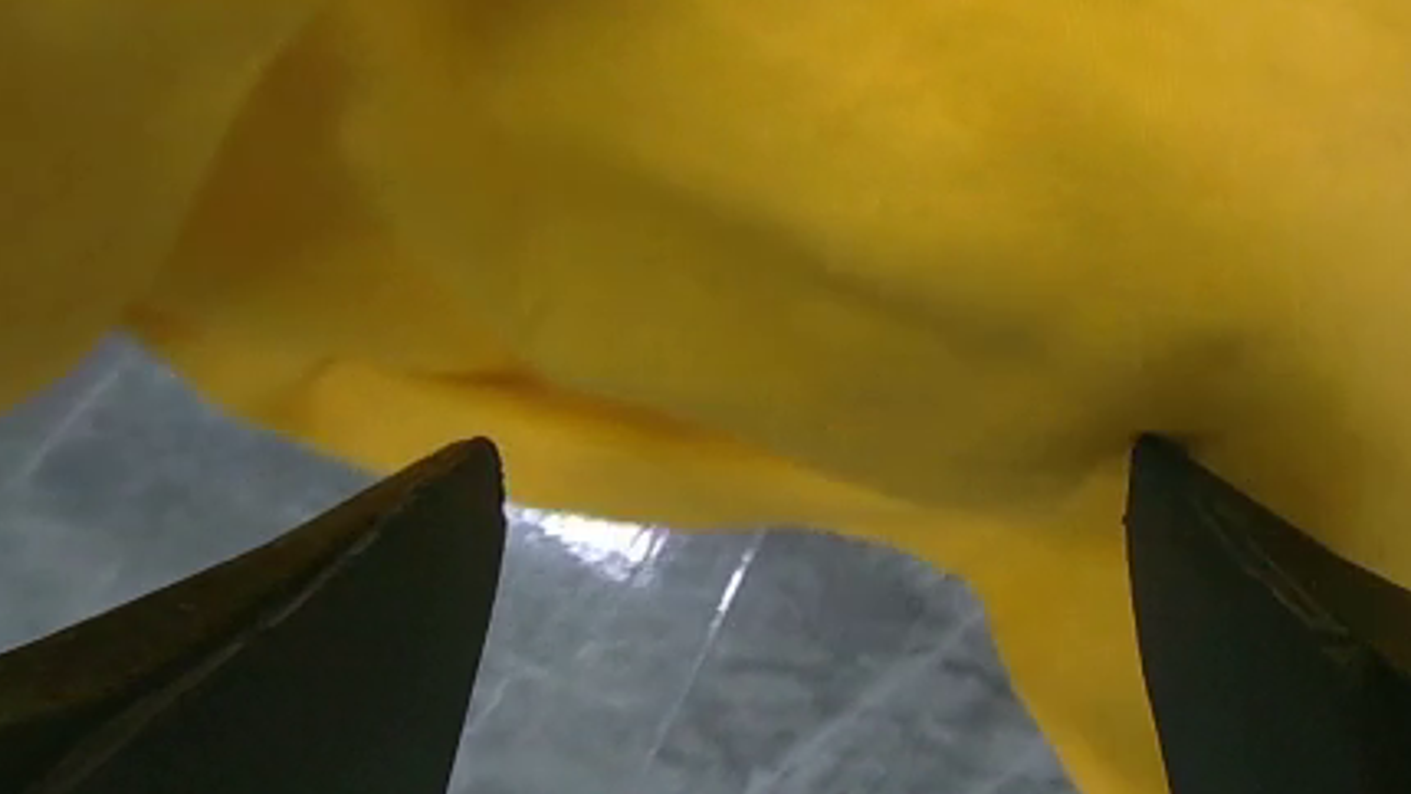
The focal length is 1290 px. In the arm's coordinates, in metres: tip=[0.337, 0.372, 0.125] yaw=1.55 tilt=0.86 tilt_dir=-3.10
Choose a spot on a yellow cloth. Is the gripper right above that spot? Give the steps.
Yellow cloth: at (851, 31)
Spot straight below the gripper: (870, 402)
Error right in the image ≈ 0.005 m
Error up in the image ≈ 0.050 m
Image right, in the arm's axes = (cos(yaw), sin(yaw)) = (cos(1.55), sin(1.55)) = (0.021, 1.000)
Image up, in the arm's axes = (-sin(yaw), cos(yaw)) = (-1.000, 0.021)
Move = error right × image right + error up × image up = 0.005 × (0.021, 1.000) + 0.050 × (-1.000, 0.021) = (-0.050, 0.006) m
New position = tip + move = (0.337, 0.372) + (-0.050, 0.006) = (0.287, 0.378) m
Length of the move = √((-0.050)² + 0.006²) = 0.050 m
Lined up (within 0.02 m)? 0.050 ≥ 0.02, so no
